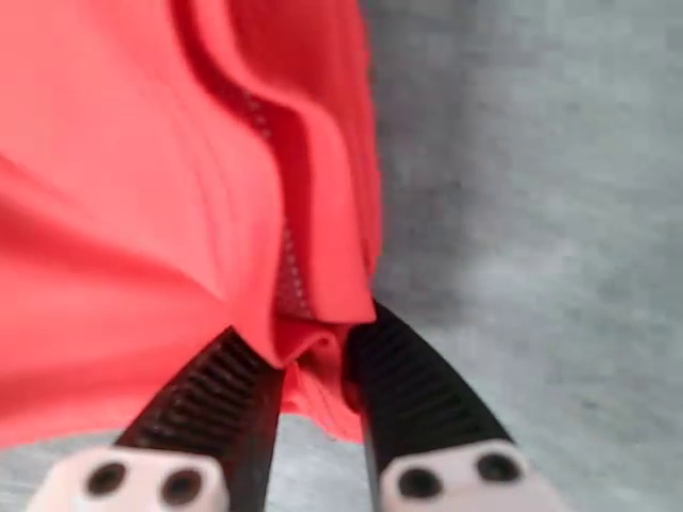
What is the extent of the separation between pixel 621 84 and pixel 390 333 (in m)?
0.069

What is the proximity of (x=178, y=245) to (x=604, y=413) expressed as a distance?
5.41 inches

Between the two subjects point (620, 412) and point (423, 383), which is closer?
point (423, 383)

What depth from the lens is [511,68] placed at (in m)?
0.091

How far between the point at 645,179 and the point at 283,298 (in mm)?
83

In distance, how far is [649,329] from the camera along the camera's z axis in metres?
0.128

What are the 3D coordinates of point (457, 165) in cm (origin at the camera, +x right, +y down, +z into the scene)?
(2.6, -1.8, 10.4)

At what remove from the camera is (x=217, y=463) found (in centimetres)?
7.7

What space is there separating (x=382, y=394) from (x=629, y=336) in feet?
0.254

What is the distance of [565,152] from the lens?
0.100m

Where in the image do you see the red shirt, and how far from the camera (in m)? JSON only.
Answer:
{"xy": [129, 192], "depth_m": 0.129}

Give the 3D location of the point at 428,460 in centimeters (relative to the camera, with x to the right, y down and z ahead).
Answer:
(1.4, 3.3, 7.6)

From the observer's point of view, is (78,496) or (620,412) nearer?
(78,496)

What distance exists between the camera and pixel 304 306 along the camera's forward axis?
119 mm

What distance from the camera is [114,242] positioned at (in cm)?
13.8

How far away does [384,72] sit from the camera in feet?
0.310

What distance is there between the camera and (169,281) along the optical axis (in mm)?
142

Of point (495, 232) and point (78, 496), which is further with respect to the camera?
point (495, 232)
